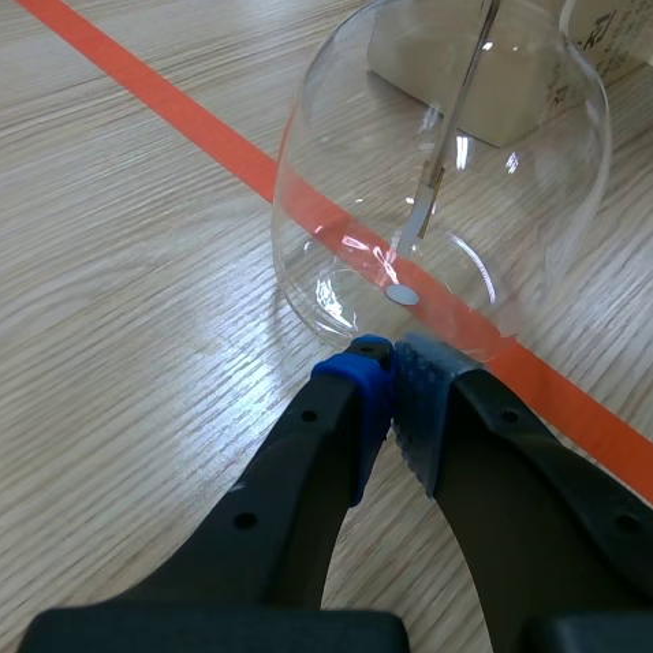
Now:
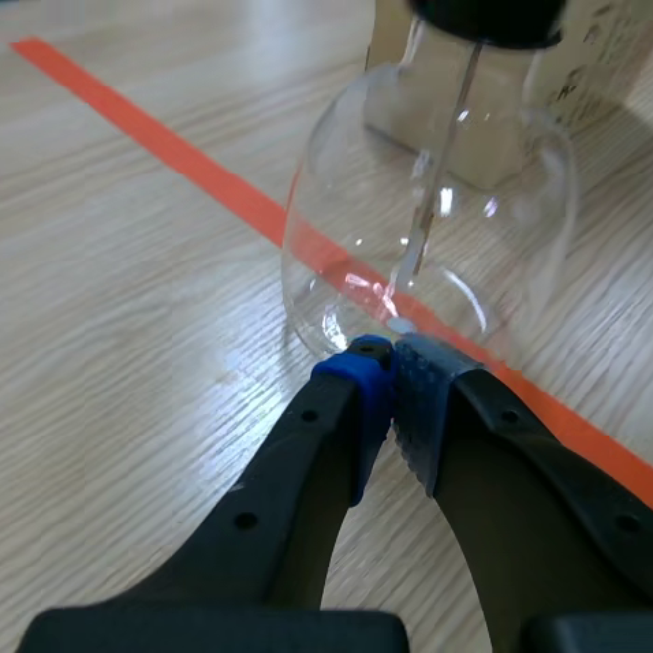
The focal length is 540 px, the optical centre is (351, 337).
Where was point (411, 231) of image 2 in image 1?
[418, 190]
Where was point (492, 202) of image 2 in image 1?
[513, 158]
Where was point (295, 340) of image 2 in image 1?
[285, 307]
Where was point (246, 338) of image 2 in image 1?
[232, 303]
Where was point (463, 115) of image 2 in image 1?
[487, 46]
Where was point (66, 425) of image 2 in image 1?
[28, 395]
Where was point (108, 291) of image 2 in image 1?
[81, 247]
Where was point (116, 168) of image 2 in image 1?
[95, 112]
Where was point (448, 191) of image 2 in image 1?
[464, 142]
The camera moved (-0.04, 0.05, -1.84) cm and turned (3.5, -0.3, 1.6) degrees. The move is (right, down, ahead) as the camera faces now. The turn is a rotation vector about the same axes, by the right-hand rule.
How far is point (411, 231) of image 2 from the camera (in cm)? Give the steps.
Match in image 1: (418, 190)
Lens distortion: small
With the camera's turn undone = (418, 190) rotated by (-3.5, 0.3, -1.6) degrees = (416, 223)
Shift in y = 223 − 231 = -8 px, too small to triangulate
Depth ≈ 15.6 cm
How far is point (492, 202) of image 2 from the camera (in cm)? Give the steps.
Match in image 1: (513, 158)
Lens distortion: small
With the camera's turn undone = (513, 158) rotated by (-3.5, 0.3, -1.6) degrees = (509, 189)
Shift in x = 509 − 492 = 17 px
Pixels from centre = 509 − 351 = 158 px
Depth = (focal length × move right − pixels from centre × move ahead) ÷ shift = (540 × (-0.04) − 158 × (-1.84)) ÷ 17 = (-21.6 − (-290.72)) ÷ 17 = 269.12 ÷ 17 = 15.8 cm
